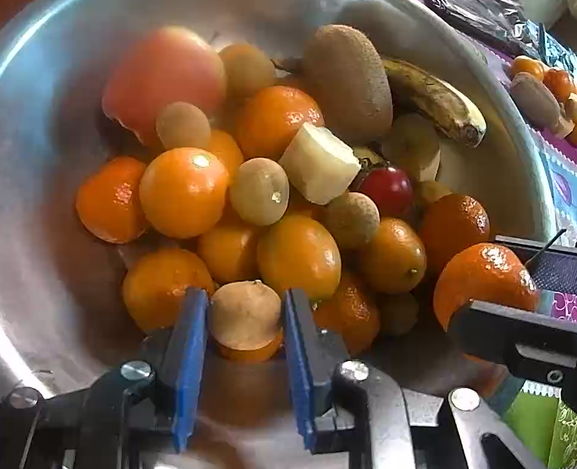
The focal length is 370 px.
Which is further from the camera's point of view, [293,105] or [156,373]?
[293,105]

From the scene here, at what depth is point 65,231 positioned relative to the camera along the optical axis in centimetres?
14.8

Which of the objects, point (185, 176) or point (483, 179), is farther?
point (483, 179)

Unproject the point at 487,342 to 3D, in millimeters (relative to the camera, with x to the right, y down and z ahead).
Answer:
(62, 33, 98)

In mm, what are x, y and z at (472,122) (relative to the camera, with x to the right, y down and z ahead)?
(92, -53, 159)

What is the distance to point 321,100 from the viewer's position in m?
0.181

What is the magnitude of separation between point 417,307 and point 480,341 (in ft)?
0.252

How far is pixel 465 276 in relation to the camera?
4.56 inches

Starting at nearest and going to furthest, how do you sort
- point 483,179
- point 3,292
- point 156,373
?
point 156,373
point 3,292
point 483,179

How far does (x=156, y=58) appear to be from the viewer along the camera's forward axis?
152mm

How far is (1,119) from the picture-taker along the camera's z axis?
0.380 feet

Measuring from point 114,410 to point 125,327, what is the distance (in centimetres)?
9.1

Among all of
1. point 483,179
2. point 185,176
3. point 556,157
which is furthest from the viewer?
point 556,157

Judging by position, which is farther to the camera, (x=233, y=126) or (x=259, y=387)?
(x=233, y=126)

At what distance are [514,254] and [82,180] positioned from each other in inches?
7.70

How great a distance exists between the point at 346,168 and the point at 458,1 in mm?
389

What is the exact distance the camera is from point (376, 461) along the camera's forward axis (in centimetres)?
5.6

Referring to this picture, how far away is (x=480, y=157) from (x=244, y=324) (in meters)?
0.173

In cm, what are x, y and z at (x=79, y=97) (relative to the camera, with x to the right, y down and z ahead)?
(-10.7, -7.1, 15.9)

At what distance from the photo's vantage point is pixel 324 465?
0.108 metres

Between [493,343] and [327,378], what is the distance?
0.056 meters

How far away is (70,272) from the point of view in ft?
0.464

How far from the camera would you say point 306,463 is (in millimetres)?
109
